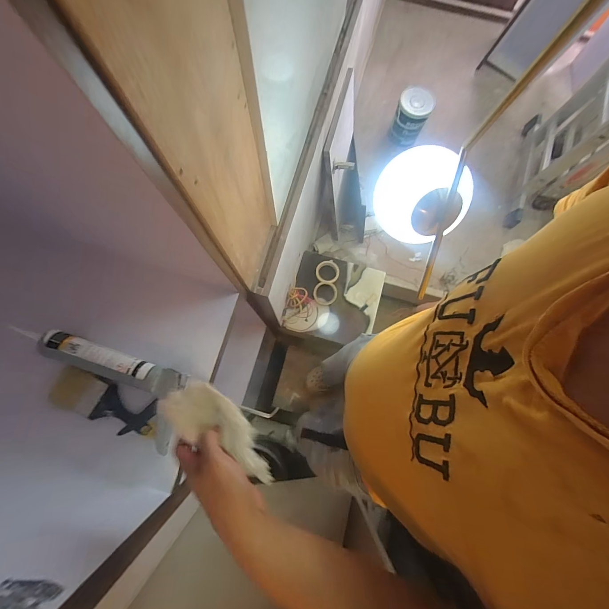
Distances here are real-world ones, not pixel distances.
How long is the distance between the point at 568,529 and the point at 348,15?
49.84 inches

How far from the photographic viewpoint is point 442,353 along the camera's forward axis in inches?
11.39

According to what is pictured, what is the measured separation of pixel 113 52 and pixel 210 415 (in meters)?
0.370

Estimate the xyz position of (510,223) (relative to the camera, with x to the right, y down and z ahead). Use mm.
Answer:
(1107, -433, 1564)

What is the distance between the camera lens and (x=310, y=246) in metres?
1.464

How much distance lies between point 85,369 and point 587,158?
1912mm

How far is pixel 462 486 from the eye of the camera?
0.665ft

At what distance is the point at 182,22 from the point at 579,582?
0.416m

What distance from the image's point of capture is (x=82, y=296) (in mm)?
601

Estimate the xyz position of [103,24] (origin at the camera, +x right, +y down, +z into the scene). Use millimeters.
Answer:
(-112, -156, 163)

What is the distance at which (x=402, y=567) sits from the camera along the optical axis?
0.716 m

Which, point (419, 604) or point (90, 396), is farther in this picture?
point (90, 396)

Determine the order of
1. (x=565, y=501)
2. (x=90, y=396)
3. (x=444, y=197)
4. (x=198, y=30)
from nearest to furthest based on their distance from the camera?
(x=565, y=501), (x=198, y=30), (x=444, y=197), (x=90, y=396)

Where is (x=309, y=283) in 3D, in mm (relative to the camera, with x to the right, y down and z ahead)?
(22, -89, 1228)

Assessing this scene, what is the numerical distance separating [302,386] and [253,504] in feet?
3.616

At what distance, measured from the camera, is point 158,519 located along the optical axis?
0.505 meters

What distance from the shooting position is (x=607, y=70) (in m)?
1.240

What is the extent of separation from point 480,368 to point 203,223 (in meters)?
0.337

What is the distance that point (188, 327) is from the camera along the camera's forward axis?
65.6cm

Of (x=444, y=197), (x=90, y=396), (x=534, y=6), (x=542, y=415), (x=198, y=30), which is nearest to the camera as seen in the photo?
(x=542, y=415)

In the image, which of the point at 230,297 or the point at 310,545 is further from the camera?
the point at 230,297

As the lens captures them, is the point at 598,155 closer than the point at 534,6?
Yes

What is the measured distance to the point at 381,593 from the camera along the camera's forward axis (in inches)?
11.78
